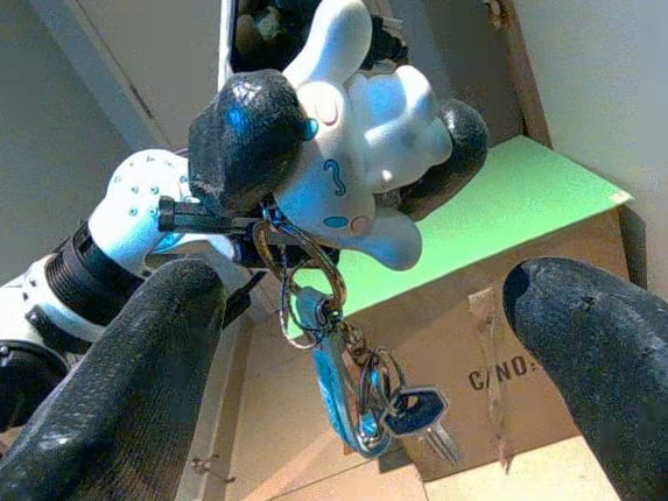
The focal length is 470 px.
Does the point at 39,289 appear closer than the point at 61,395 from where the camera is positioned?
No

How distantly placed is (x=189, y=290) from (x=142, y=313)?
0.038ft

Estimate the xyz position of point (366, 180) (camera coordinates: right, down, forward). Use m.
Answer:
(0.009, -0.020, 0.129)

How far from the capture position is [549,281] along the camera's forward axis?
3.45 inches

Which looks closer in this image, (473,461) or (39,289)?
(39,289)

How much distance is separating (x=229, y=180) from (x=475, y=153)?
7.7cm

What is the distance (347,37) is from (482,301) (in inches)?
28.89

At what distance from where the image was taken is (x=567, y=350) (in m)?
0.084

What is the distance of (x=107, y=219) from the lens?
0.247 metres

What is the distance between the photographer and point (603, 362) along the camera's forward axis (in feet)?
0.246

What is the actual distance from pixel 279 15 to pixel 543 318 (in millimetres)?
135

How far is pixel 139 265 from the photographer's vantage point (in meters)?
0.254

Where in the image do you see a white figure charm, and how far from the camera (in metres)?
(363, 167), 0.127 metres

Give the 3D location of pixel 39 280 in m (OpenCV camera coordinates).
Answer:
(-0.157, 0.016, 0.250)

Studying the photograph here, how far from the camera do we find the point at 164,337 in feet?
0.247

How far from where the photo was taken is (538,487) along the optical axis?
87.2 centimetres

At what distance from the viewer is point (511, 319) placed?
100 millimetres

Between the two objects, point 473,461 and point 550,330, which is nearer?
point 550,330
